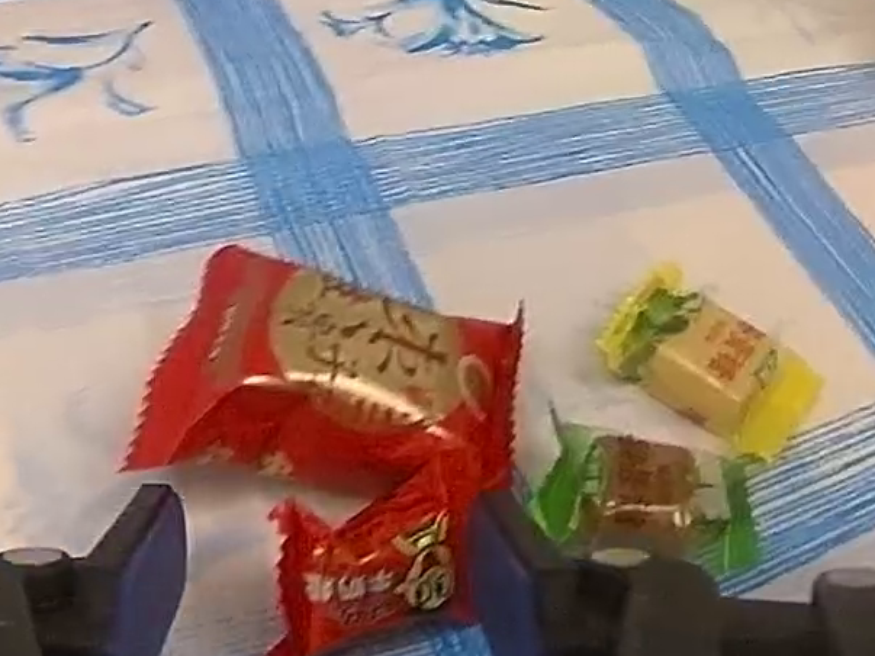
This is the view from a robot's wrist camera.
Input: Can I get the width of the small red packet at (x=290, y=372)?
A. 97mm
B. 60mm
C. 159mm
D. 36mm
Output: D
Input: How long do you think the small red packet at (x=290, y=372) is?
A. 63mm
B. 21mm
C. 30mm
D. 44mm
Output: A
